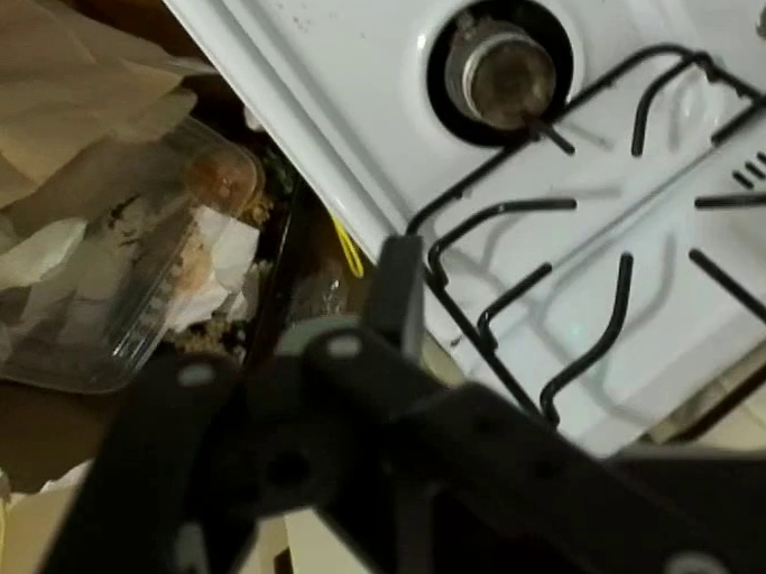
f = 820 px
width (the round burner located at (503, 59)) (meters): 0.10
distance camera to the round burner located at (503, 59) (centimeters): 52
